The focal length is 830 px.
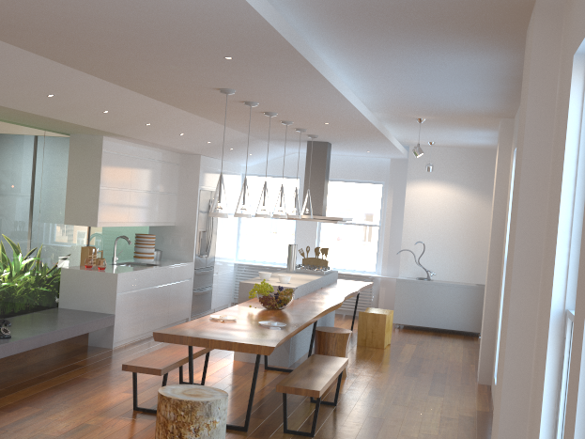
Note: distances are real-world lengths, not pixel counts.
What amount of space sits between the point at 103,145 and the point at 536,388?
20.3 feet

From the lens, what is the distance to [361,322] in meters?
10.4

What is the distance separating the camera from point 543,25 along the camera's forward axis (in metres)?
3.97

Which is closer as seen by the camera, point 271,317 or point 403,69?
point 403,69

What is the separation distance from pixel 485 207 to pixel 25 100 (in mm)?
7879

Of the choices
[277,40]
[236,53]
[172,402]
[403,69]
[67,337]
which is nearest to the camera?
[277,40]

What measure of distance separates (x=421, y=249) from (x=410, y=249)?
0.15 m

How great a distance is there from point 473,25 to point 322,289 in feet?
19.0

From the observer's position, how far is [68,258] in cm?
909

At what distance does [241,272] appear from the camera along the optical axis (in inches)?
538

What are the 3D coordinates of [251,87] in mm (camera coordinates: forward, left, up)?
(6255, 312, 985)

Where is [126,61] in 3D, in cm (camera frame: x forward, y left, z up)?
(540, 109, 103)

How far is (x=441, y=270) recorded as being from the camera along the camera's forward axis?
1257cm

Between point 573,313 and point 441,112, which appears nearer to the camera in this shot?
point 573,313

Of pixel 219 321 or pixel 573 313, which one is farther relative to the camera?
pixel 219 321

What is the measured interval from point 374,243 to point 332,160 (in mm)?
1478

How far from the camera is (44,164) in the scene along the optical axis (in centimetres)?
842

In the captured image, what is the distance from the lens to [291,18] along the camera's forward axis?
4673 millimetres

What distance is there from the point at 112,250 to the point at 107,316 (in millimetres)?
1769

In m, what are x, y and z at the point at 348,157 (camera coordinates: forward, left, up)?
(13.41, -0.89, 0.99)

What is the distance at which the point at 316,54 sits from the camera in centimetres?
520

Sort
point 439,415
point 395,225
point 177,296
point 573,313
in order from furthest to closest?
point 395,225
point 177,296
point 439,415
point 573,313

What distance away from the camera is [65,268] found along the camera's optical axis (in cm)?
891
